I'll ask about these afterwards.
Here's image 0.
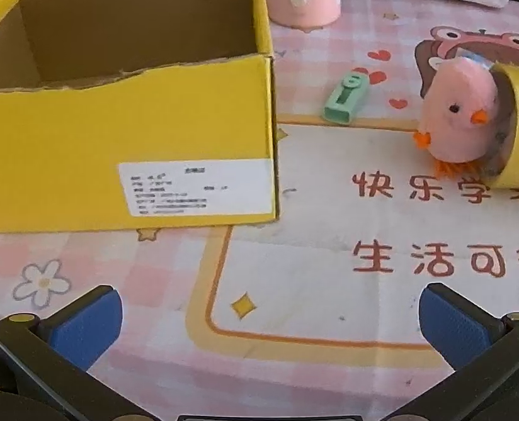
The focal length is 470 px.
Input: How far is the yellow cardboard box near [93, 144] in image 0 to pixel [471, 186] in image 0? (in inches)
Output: 9.8 inches
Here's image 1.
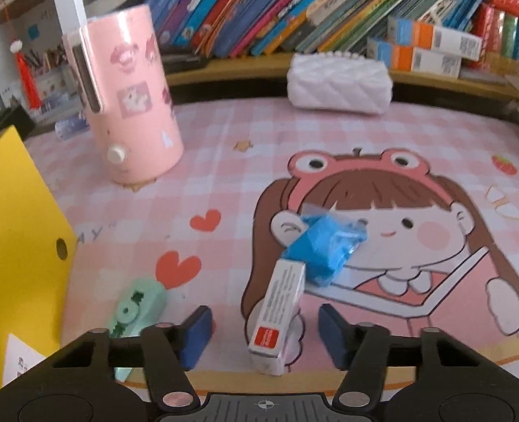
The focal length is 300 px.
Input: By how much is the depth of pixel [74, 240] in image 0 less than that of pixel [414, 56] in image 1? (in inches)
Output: 2.4 inches
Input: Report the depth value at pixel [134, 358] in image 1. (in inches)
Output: 3.2 inches
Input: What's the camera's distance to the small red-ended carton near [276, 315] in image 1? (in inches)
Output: 5.3 inches
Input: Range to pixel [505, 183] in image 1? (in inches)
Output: 9.3 inches
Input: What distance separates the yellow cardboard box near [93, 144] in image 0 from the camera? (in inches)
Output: 9.7 inches
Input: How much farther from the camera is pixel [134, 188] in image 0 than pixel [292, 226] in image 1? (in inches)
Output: 2.1 inches
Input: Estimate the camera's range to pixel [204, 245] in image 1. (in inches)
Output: 8.2 inches
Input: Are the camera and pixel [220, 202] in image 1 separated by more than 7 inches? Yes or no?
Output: yes
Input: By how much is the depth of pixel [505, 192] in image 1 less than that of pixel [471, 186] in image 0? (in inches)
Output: 3.2 inches
